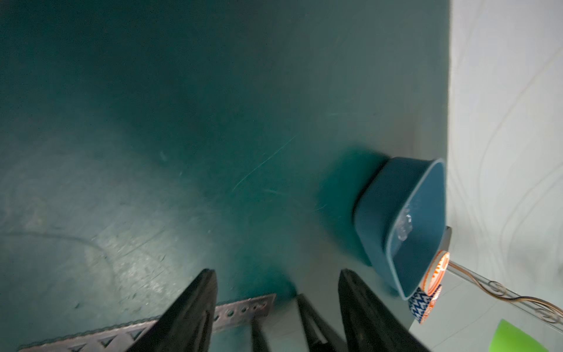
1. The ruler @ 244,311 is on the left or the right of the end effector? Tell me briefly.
I'd say left.
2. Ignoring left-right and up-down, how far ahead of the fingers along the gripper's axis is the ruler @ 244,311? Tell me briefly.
Close to 7.2 centimeters.
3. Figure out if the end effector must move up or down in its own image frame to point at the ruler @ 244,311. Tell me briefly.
Down.
